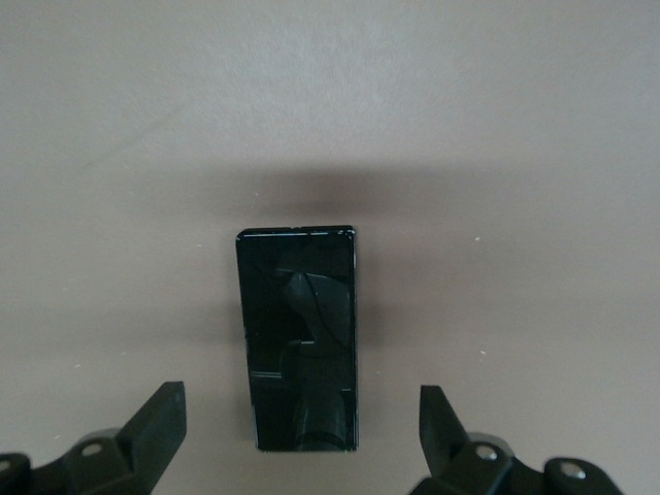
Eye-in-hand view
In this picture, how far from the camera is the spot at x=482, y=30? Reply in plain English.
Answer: The spot at x=482, y=30 sits 0.211 metres from the camera.
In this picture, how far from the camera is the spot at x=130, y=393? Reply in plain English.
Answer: The spot at x=130, y=393 sits 0.273 metres from the camera.
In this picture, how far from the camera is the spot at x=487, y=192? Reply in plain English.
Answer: The spot at x=487, y=192 sits 0.236 metres from the camera.
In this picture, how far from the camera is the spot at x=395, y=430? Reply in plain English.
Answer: The spot at x=395, y=430 sits 0.283 metres from the camera.
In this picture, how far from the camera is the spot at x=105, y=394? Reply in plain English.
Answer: The spot at x=105, y=394 sits 0.273 metres from the camera.
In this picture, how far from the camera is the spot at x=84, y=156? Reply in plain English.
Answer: The spot at x=84, y=156 sits 0.229 metres from the camera.
